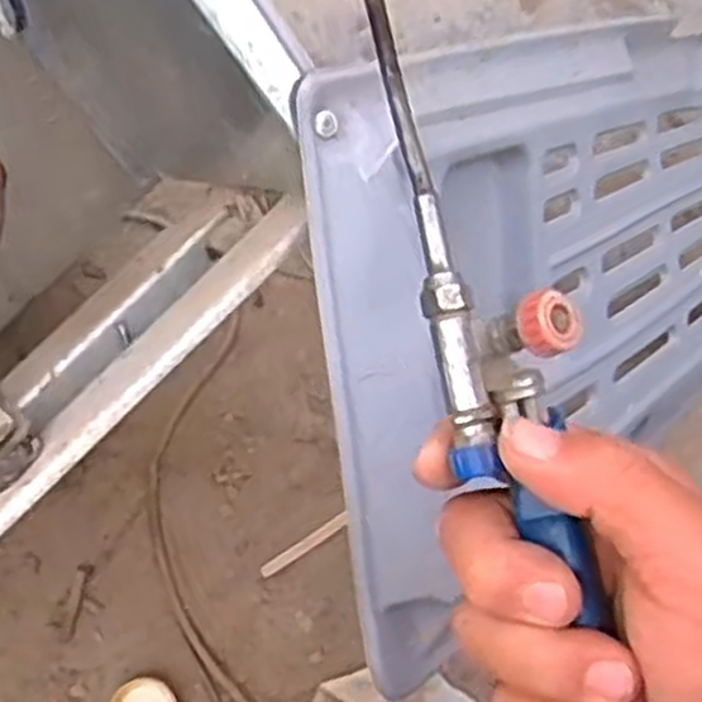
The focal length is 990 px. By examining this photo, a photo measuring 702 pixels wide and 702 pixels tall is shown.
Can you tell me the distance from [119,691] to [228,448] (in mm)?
199

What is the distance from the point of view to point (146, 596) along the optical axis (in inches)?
29.95

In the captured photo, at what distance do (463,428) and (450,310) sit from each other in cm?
3.5

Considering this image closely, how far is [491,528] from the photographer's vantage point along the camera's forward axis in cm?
29.2

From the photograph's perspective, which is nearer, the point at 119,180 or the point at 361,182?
the point at 361,182

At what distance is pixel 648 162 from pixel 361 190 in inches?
12.34

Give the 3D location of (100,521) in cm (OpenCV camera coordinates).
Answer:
(-19.6, 13.4, 77.5)

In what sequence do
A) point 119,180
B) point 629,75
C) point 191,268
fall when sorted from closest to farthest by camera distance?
point 191,268 → point 119,180 → point 629,75

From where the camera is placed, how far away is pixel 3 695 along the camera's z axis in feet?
2.395

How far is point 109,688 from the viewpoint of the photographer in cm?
74.2

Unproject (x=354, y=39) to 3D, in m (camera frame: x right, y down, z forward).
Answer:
(0.003, -0.291, 0.923)

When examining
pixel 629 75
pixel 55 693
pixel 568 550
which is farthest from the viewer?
pixel 55 693

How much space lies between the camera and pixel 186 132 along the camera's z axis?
446 mm

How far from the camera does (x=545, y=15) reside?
0.957 metres

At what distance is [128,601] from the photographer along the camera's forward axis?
0.759m

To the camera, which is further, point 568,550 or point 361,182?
point 361,182

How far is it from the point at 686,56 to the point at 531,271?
0.293 meters

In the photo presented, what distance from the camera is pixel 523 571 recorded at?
0.282m

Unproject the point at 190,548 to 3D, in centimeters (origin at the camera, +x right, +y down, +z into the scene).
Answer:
(-12.5, 15.4, 77.5)

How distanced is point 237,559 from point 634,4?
2.110 feet

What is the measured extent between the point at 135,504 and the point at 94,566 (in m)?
0.056

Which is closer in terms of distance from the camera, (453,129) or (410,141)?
(410,141)

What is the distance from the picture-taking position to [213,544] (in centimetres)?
77.9
